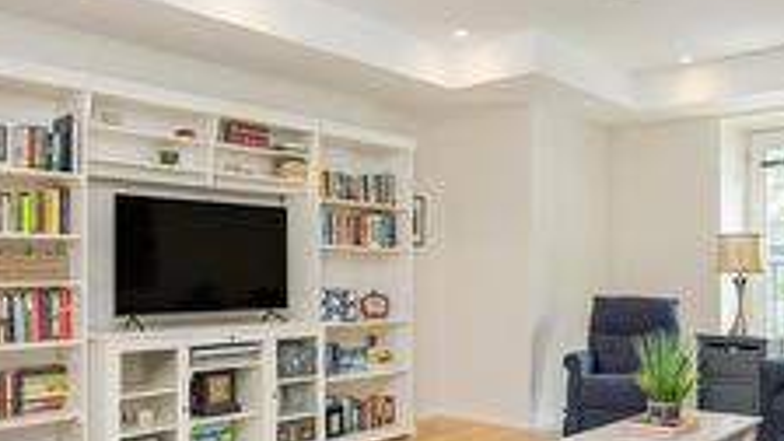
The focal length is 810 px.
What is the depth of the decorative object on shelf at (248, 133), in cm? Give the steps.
Edge pixels: (219, 128), (271, 139)
True size ≈ 30.7 cm
Size in pixels = √((271 − 219)² + (139 − 128)²) = 53 px
Distance = focal length × true size ÷ size in pixels = 810 × 30.7 ÷ 53 = 469.2 cm
